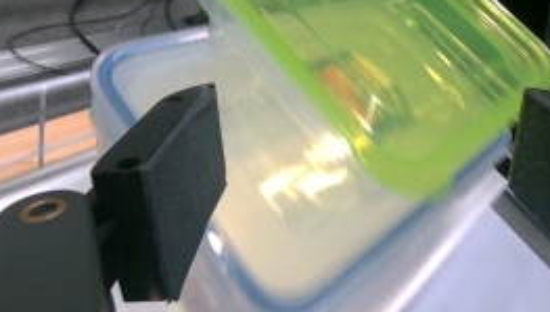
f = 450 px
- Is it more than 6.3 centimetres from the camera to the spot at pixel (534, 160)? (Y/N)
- Y
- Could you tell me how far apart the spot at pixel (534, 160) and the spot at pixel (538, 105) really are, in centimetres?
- 1.2 centimetres
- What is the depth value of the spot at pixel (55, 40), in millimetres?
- 1323 millimetres
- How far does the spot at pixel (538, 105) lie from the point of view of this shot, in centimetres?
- 9.2 centimetres
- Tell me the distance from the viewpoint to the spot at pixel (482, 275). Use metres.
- 0.534 metres
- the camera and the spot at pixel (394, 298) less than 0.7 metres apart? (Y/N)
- Y
